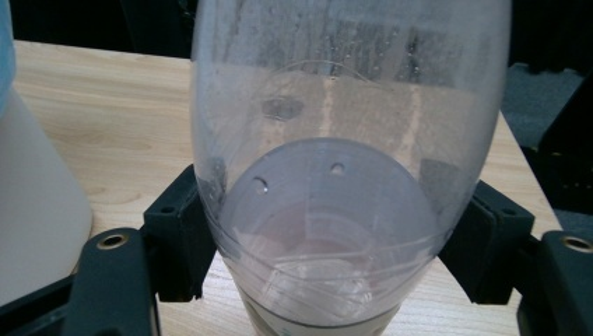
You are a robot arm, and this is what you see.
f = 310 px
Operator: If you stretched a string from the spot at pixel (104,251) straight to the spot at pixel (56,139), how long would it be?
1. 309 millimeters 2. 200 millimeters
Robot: 1
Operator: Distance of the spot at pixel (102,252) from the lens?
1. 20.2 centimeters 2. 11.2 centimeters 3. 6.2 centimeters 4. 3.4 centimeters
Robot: 3
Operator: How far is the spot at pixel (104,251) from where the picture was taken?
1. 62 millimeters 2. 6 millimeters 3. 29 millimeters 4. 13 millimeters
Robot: 1
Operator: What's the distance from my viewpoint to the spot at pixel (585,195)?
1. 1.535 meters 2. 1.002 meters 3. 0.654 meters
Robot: 2
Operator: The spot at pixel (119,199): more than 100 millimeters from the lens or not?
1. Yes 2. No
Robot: 1
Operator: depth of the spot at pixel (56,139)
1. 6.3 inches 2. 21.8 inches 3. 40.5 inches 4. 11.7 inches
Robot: 4
